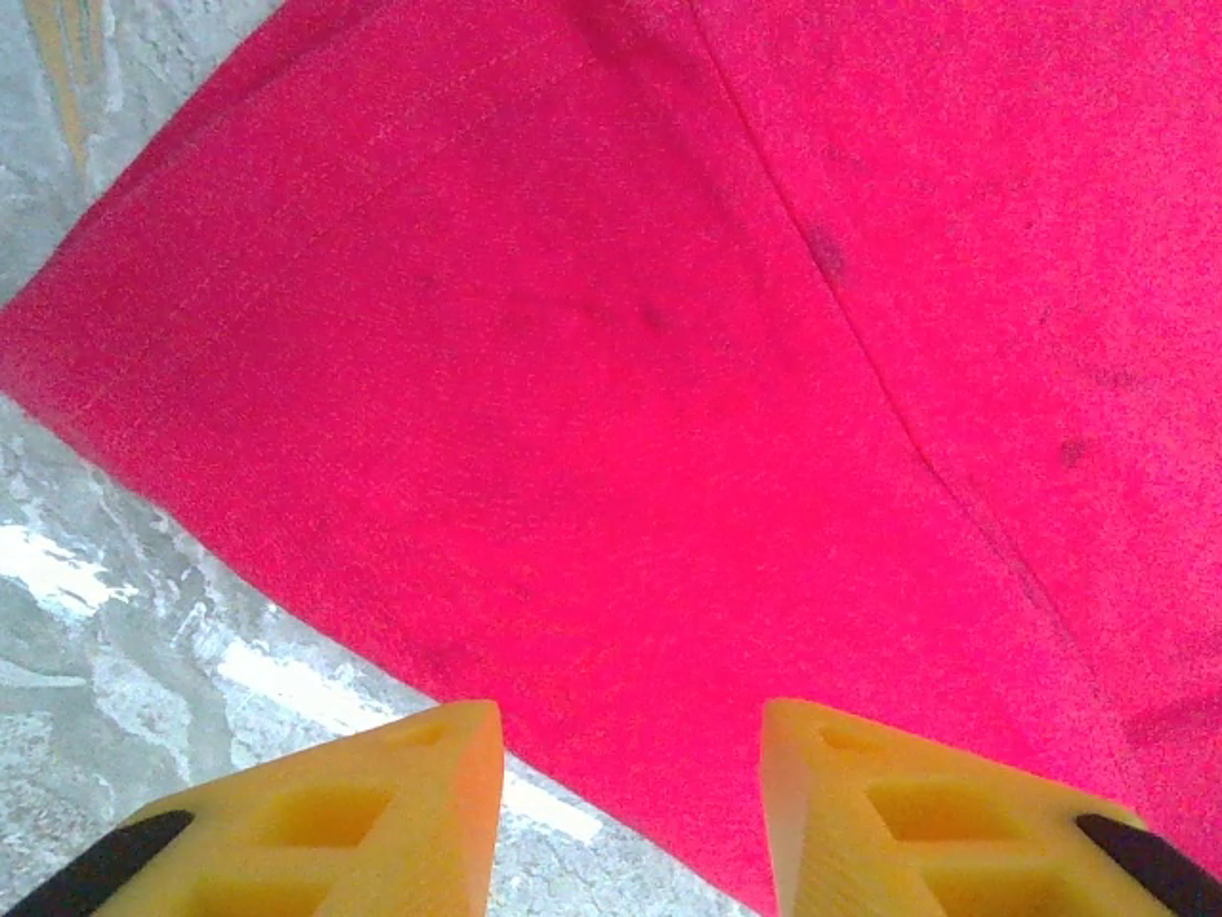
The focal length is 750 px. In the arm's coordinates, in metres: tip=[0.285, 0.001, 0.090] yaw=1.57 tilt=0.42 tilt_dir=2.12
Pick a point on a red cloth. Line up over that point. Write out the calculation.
Red cloth: pixel (652, 367)
Spot straight below the gripper: (510, 551)
Gap right in the image ≈ 0.032 m
Gap up in the image ≈ 0.037 m
Image right, in the arm's axes = (cos(yaw), sin(yaw)) = (cos(1.57), sin(1.57)) = (0.001, 1.000)
Image up, in the arm's axes = (-sin(yaw), cos(yaw)) = (-1.000, 0.001)
Move = gap right · image right + gap up · image up = 0.032 · (0.001, 1.000) + 0.037 · (-1.000, 0.001) = (-0.037, 0.032) m
Target = tip + move = (0.285, 0.001) + (-0.037, 0.032) = (0.248, 0.033) m
Length of the move = √((-0.037)² + 0.032²) = 0.049 m
Lined up before moving (within 0.02 m)? 0.049 ≥ 0.02, so no
